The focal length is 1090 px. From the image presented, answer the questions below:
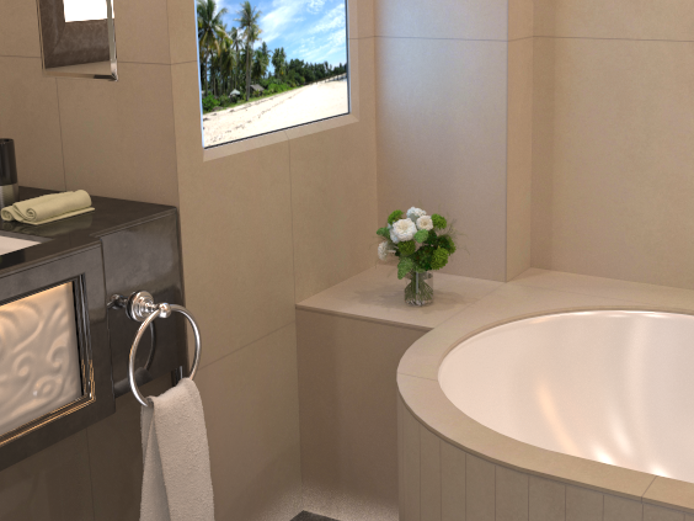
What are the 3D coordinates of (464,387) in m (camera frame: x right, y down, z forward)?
(0.25, 0.27, 2.34)

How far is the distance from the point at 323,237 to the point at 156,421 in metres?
0.72

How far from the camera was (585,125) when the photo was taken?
105 inches

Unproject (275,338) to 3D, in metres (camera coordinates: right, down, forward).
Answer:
(-0.16, 0.18, 2.55)

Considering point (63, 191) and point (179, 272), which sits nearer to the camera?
point (179, 272)

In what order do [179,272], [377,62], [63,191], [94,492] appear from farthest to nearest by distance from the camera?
[377,62], [94,492], [63,191], [179,272]

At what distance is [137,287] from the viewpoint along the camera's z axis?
2136 millimetres

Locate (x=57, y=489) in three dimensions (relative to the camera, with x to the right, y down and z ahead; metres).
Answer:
(-0.65, 0.51, 2.53)

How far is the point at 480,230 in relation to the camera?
2.72 metres

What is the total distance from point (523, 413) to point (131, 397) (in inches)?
34.1

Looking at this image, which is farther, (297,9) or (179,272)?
(297,9)

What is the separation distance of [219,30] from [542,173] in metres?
0.94

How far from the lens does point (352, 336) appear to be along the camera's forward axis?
8.32 ft

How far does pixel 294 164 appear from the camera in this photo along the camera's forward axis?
2530 millimetres

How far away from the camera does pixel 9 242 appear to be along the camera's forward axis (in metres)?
2.06

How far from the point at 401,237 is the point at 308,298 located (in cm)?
31

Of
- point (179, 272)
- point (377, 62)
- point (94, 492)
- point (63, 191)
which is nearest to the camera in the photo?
point (179, 272)

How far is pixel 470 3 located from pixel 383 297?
738 millimetres

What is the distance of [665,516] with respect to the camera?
1.64 meters

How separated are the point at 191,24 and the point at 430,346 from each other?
2.69 feet

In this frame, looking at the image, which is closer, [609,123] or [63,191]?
[63,191]

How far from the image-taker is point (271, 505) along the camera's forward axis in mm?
2631

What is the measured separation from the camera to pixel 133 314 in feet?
6.97
